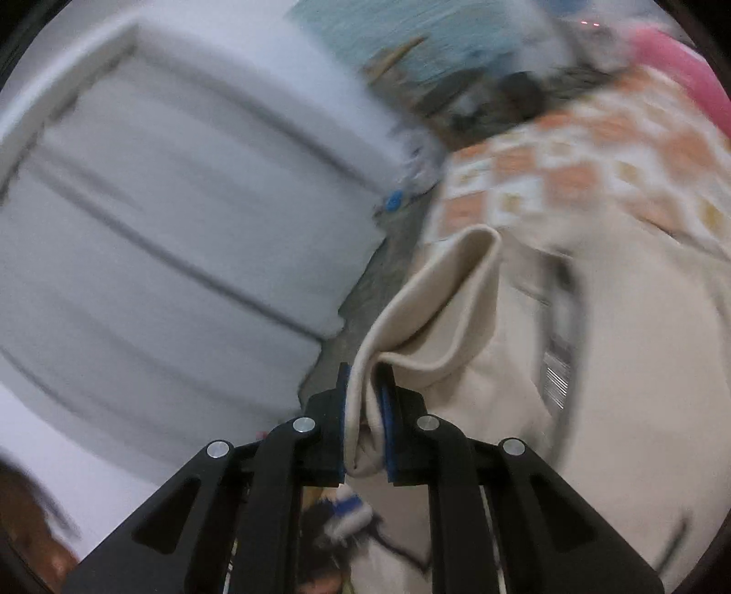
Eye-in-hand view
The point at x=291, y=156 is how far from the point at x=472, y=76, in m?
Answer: 1.077 m
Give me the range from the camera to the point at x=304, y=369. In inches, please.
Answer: It's about 57.4 in away.
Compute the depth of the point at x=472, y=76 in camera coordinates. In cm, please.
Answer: That's 90.9 cm.
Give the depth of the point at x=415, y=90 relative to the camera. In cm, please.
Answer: 140.1 cm.
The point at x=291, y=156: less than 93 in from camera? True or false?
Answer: True
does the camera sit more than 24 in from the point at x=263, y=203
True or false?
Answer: True
